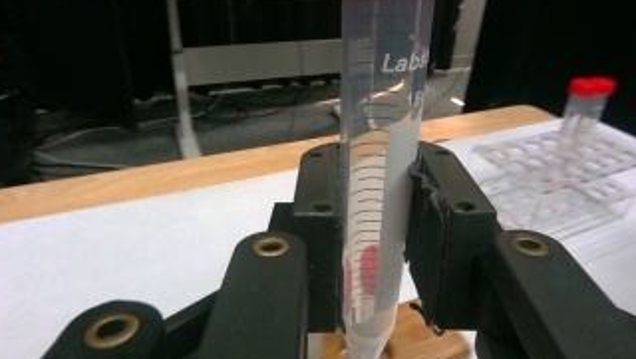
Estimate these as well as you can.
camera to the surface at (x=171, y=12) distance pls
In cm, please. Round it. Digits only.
152
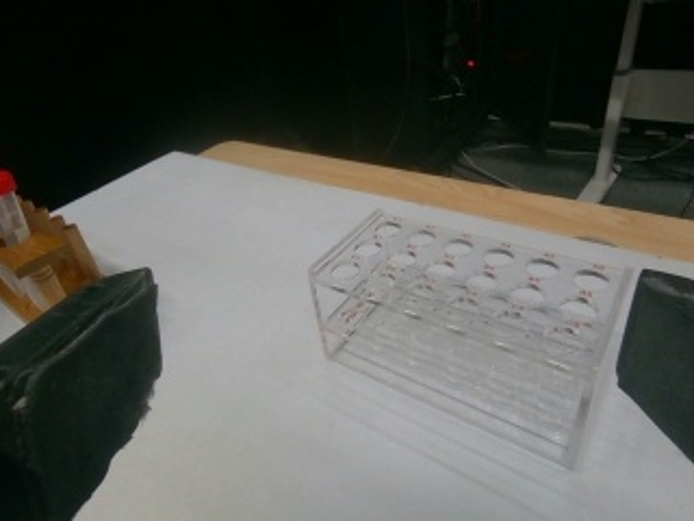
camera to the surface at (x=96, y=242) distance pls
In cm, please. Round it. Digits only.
48
